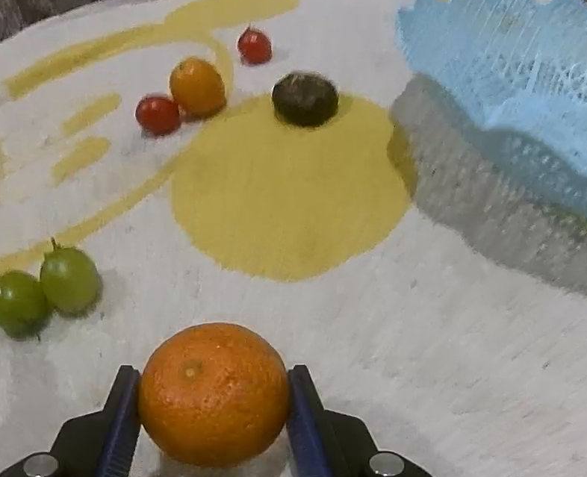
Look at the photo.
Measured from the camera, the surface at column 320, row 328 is 6.9 in away.
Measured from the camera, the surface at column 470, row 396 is 5.6 in away.
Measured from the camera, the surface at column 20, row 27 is 24.8 in away.
